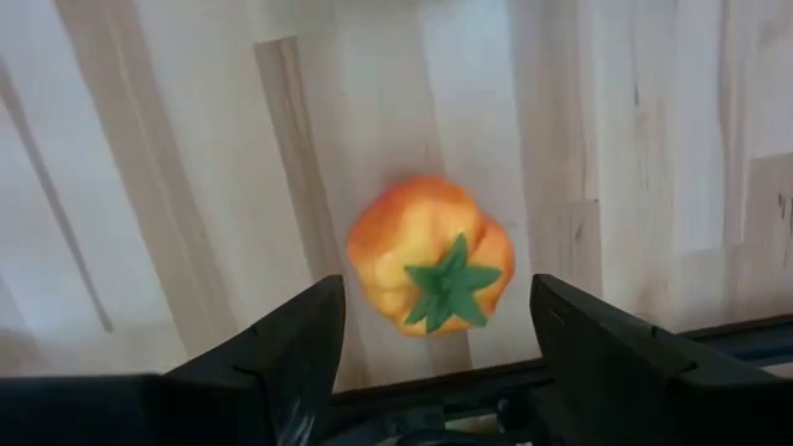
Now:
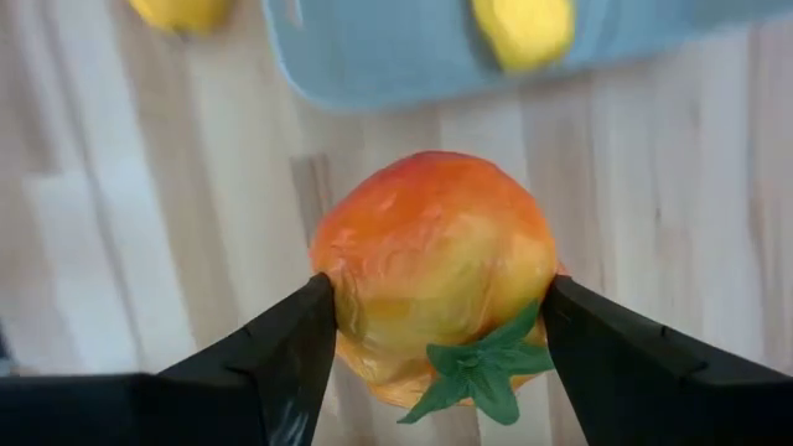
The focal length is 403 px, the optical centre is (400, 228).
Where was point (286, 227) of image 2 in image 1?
[254, 127]
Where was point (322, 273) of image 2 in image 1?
on the gripper
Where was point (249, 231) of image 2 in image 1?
[211, 134]
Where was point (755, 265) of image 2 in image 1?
[720, 142]
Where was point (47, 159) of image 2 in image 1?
out of view
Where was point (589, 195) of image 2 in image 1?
[571, 76]
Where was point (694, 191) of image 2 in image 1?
[670, 69]
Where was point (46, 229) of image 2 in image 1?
out of view
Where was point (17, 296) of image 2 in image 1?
out of view
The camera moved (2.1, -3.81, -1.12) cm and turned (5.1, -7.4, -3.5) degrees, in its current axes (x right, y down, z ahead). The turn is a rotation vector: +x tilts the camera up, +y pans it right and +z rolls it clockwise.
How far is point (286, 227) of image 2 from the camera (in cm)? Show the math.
Same point in image 1: (254, 127)
Lens distortion: small
Corrected for the turn = (254, 127) rotated by (-5.1, 7.4, 3.5) degrees = (318, 161)
Disparity in y = 161 - 227 = -66 px
Pixels from centre = 161 - 228 = -67 px
Depth = (focal length * move down - pixels from centre * move ahead) / disparity = (403 * (-3.81) - (-67) * (-1.12)) / (-66) = (-1535.43 - 75.04) / (-66) = -1610.47 / (-66) = 24.4 cm
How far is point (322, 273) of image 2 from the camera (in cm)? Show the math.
Same point in image 1: it moves with the camera, so can't triangulate
Depth by eye: about 10.5 cm
